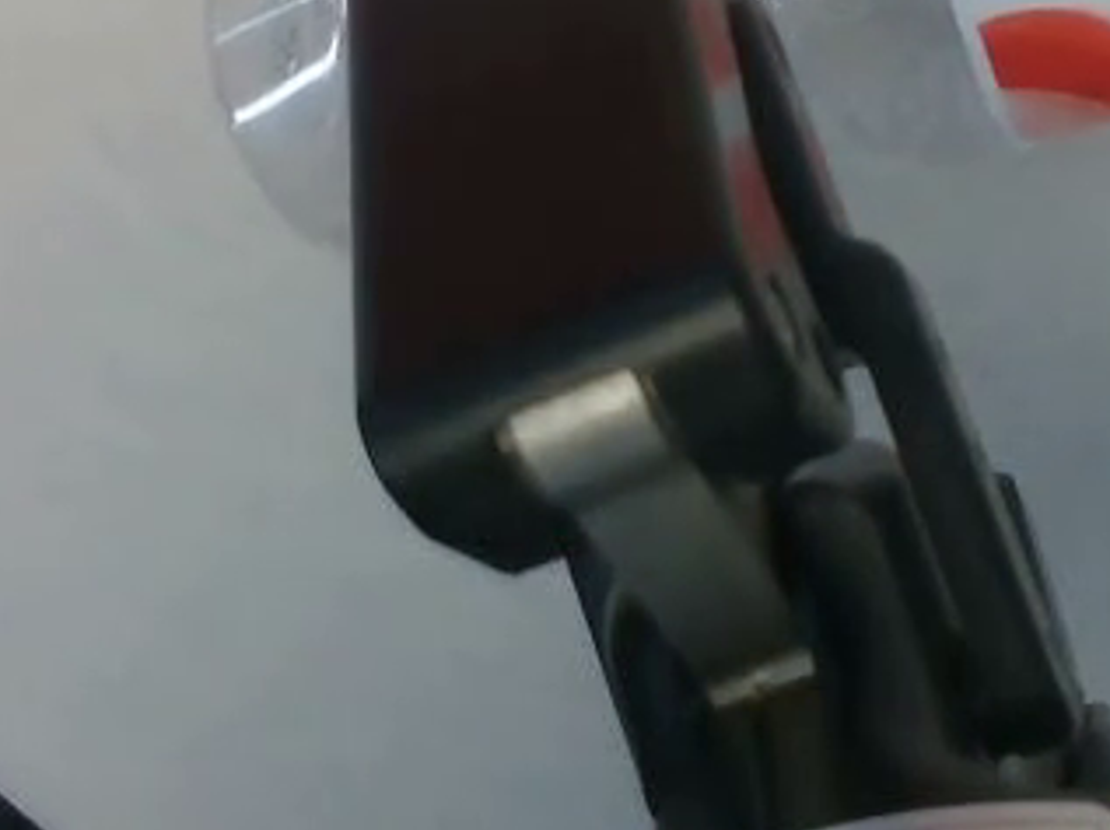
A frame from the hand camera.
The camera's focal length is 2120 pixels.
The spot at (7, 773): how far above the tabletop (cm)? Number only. 0.0
